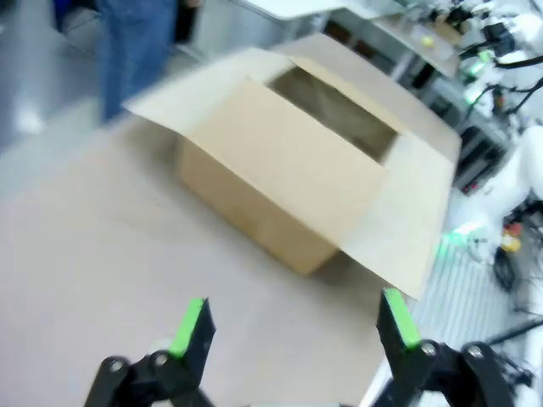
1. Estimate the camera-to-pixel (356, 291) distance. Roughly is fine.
0.46m
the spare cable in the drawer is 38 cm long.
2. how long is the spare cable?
38 cm
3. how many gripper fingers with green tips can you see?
there are two of them.
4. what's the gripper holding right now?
nothing, it's empty
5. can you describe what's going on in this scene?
an open cardboard box sits tilted in view on a plain tan surface, with two dark gripper fingers with green tips in front of it. behind it there's a cluttered workspace with tables, cables and equipment, and someone in blue jeans is partly visible at the top left. the picture is a bit blurry.
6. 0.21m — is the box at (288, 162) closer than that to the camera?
no
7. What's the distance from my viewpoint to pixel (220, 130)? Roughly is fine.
0.39m
